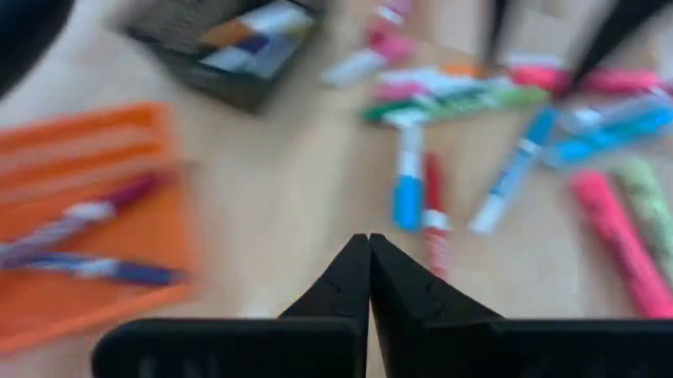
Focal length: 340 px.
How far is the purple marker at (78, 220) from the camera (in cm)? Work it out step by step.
Real span ≈ 1.5 cm
Edge pixels: (71, 206), (83, 229)
Apparent span = √((83 − 71)² + (229 − 206)²) = 26 px
Depth = focal length × real span / apparent span = 340 × 1.5 / 26 = 19.6 cm
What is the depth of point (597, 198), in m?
0.230
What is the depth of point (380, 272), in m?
0.085
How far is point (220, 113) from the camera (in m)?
0.260
